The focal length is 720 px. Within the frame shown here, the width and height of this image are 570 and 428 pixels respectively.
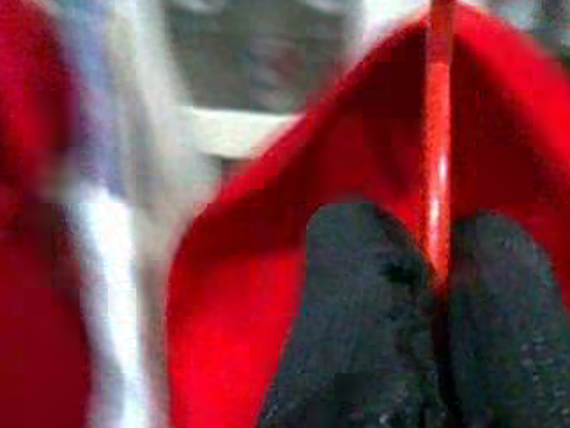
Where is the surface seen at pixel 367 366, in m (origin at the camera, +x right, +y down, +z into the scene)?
(0.007, 0.013, 0.063)

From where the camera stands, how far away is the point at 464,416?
0.066 meters

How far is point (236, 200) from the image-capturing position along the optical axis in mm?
138

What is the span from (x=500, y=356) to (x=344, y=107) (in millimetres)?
69

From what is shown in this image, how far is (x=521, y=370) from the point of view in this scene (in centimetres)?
6.4

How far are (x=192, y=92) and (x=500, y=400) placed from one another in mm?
821

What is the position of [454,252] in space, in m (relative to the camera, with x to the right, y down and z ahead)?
(0.021, 0.005, 0.087)

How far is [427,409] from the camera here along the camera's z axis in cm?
6.2

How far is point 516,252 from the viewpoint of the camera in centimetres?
8.0

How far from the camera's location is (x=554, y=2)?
0.644 metres

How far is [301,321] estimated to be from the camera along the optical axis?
0.071 m

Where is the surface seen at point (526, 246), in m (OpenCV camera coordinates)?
(0.029, 0.004, 0.082)

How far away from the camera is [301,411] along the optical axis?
0.204 ft

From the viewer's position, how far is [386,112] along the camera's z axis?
0.405 feet
